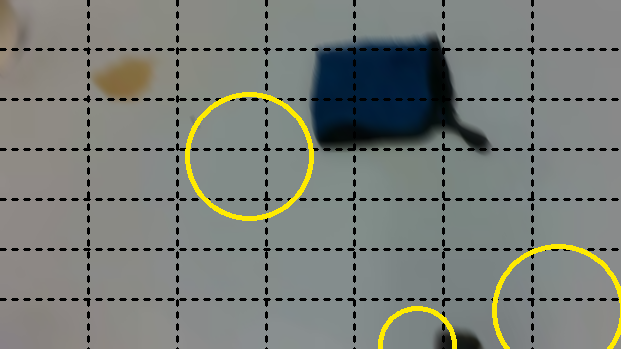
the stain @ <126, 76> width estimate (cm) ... 5.2
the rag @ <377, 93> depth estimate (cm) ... 59.2
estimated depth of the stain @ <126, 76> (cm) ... 63.5
